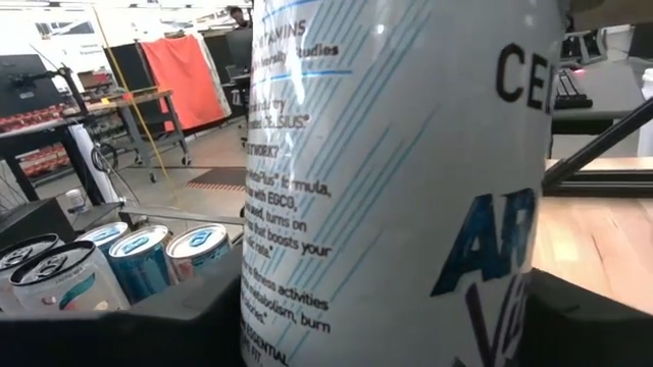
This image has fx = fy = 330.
For the tall can located at 400,103, what's the left/right correction for the gripper?
Approximately 0.1 cm to the right.
Aligning with the canned beverage located at 144,270. Lateral correction? Vertical correction?
Move the gripper 17.6 cm to the left and 11.6 cm down.
the depth at the tall can located at 400,103?
Somewhere near 5.0 cm.
camera to the canned beverage located at 144,270 distance pls
29.4 cm.
in gripper-cam coordinates, is the tall can located at 400,103 an up move or a down move?
Camera frame says up.
